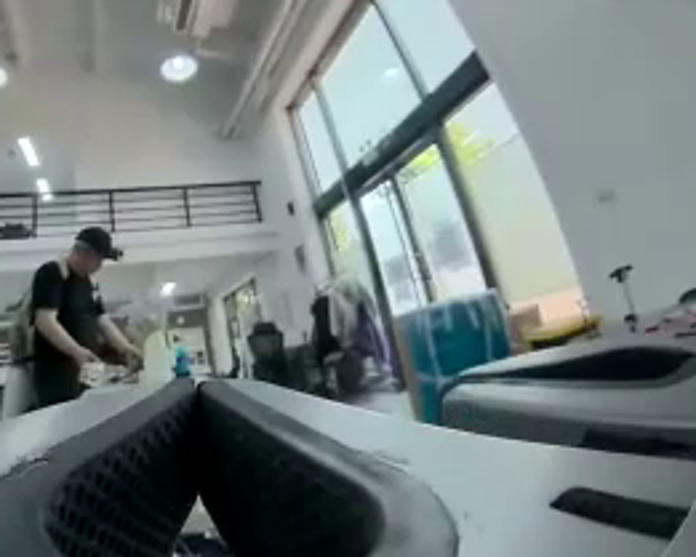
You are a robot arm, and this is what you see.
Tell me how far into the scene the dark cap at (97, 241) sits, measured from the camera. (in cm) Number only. 168.7
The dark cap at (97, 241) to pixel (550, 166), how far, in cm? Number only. 281.8
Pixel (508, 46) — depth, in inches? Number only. 106.1
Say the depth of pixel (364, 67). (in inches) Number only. 176.6
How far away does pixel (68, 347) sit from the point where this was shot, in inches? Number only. 59.5
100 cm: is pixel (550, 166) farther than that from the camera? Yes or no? Yes.
